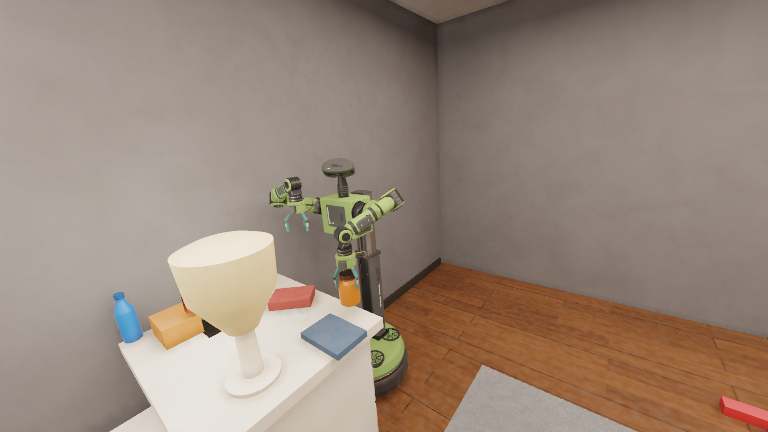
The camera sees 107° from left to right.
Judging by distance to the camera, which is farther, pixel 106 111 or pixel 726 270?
pixel 726 270

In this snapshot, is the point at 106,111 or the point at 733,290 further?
the point at 733,290

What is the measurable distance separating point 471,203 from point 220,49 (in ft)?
8.655

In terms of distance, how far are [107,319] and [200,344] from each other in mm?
434

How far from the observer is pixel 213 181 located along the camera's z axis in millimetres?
1488

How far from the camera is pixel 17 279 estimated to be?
102.4cm

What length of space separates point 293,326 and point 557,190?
8.426 ft

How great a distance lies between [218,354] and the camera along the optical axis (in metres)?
1.116

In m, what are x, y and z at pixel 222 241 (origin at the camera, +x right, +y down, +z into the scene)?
(-0.478, 0.075, 0.855)

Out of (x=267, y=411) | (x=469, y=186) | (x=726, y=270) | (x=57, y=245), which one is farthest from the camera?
(x=469, y=186)

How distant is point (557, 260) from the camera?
2.840 metres

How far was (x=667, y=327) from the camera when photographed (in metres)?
2.280

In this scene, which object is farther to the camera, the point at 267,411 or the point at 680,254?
the point at 680,254

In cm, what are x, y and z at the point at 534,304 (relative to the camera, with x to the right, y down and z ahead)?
(140.5, 82.6, 269.5)

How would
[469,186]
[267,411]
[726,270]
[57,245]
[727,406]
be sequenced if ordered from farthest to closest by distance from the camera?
[469,186] > [726,270] > [727,406] > [57,245] > [267,411]

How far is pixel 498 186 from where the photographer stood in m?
3.011

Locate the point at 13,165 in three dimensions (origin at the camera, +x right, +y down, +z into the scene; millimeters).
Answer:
(-1269, -173, 989)

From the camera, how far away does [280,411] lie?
2.930ft

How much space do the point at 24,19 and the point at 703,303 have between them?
4156 millimetres

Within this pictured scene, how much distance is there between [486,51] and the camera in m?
2.758

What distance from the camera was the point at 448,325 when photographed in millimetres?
2494

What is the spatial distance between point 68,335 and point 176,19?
1396 mm

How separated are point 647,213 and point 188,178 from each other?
3218mm
